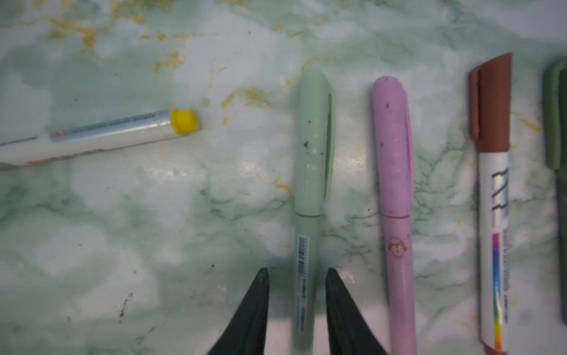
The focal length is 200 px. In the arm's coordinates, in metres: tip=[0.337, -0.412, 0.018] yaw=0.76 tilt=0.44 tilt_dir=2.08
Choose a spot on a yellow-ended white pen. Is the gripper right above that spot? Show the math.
Yellow-ended white pen: at (170, 123)
Spot straight below the gripper: (292, 279)
Error right in the picture ≈ -0.049 m
Error up in the picture ≈ 0.067 m
Picture right, in the arm's axes = (cos(yaw), sin(yaw)) = (cos(0.76), sin(0.76)) = (0.725, 0.689)
Picture up, in the arm's axes = (-sin(yaw), cos(yaw)) = (-0.689, 0.725)
Move = error right × picture right + error up × picture up = -0.049 × (0.725, 0.689) + 0.067 × (-0.689, 0.725) = (-0.082, 0.015) m
Goal = tip + move = (0.337, -0.412) + (-0.082, 0.015) = (0.255, -0.397) m
Distance to move = √((-0.082)² + 0.015²) = 0.083 m
Lined up (within 0.02 m)? 0.083 ≥ 0.02, so no
